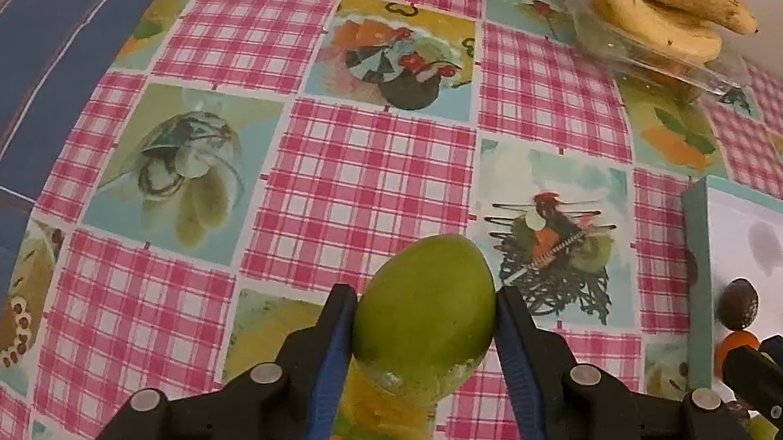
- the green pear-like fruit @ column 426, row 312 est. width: 3.4 cm
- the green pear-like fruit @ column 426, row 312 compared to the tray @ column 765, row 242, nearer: the green pear-like fruit
